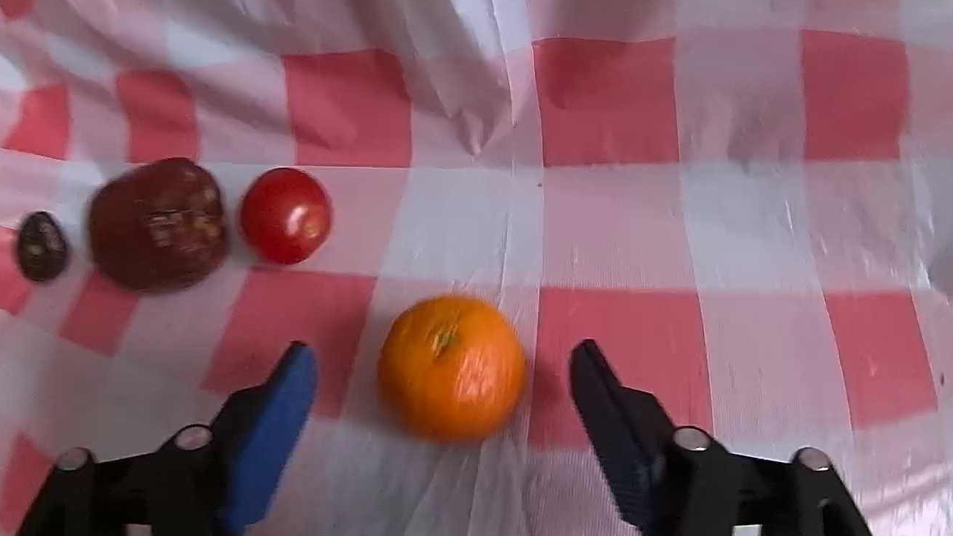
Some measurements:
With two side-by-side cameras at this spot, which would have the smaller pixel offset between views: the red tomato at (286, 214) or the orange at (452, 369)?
The red tomato
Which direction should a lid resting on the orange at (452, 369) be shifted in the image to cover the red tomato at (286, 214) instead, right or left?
Left
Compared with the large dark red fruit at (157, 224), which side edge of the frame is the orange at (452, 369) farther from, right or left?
Left
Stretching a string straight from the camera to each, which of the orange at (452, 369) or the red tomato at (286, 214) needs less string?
The orange
